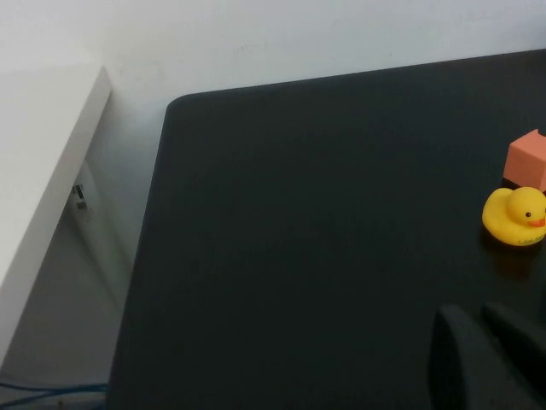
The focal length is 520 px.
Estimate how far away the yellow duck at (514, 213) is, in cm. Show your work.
Real size ≈ 4.4 cm
Edge pixels: (514, 190), (514, 244)
Size in pixels = 244 − 190 = 54 px
Depth = focal length × real size ÷ size in pixels = 520 × 4.4 ÷ 54 = 42.4 cm
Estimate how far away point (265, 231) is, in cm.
47.5
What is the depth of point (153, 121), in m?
0.753
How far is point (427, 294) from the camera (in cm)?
39.9
